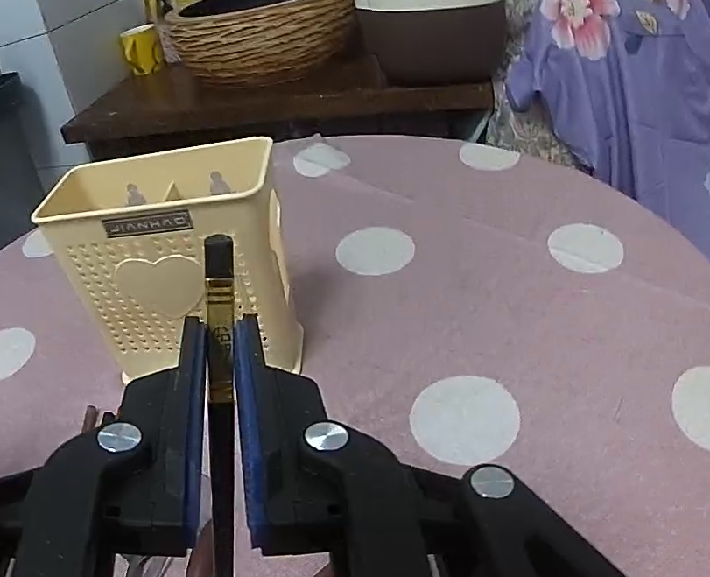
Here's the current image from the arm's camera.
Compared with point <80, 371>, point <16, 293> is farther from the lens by 8.6 cm.
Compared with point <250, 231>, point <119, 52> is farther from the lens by 77.6 cm.
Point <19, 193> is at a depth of 98.6 cm.
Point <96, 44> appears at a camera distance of 97.3 cm.
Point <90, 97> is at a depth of 97.4 cm.
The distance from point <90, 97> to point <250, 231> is 92.1 cm.
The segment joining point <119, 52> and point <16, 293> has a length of 82.4 cm.
